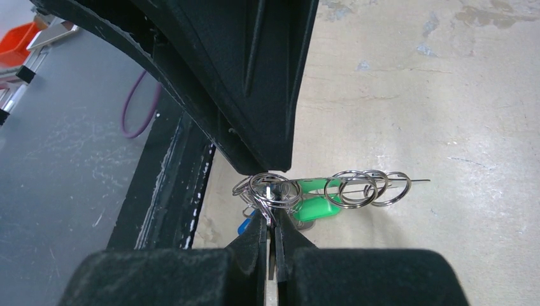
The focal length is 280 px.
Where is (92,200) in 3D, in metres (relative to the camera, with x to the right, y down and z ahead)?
(-0.249, 0.059, 0.372)

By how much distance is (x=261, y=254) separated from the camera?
3.26 inches

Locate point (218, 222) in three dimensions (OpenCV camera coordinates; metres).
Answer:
(-0.062, 0.072, 0.303)

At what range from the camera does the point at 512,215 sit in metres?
0.220

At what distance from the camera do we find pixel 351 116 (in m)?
0.309

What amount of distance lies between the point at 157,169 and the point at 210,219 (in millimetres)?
110

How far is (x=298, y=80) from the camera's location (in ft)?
0.386

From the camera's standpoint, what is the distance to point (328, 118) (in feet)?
1.043

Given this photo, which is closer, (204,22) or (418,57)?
(204,22)

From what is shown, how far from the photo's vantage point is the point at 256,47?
10.6 centimetres

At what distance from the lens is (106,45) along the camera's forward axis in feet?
1.832

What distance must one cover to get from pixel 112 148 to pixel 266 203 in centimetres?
36.9

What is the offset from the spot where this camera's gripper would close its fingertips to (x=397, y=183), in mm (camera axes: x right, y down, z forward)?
(117, -1, 111)

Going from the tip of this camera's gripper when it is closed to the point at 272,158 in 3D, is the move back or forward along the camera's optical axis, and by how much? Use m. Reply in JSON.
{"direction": "back", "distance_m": 0.033}

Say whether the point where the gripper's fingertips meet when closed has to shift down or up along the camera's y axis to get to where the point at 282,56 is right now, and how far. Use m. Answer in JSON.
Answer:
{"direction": "up", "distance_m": 0.068}

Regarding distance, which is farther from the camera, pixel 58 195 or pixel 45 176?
pixel 45 176

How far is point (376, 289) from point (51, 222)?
0.480m

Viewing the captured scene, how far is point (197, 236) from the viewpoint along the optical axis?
1.000ft

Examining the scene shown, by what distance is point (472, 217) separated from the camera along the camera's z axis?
0.228m

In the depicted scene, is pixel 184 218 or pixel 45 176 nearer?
pixel 184 218

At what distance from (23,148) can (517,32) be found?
2.424 ft

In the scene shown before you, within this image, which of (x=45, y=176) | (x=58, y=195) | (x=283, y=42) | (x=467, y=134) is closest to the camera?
(x=283, y=42)

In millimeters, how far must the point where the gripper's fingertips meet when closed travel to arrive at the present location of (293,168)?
157

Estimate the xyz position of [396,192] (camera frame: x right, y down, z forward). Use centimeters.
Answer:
(11.3, 3.3, 25.7)

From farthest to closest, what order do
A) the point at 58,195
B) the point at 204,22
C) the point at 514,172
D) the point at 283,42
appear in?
the point at 58,195
the point at 514,172
the point at 283,42
the point at 204,22

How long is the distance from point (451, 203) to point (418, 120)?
3.52 inches
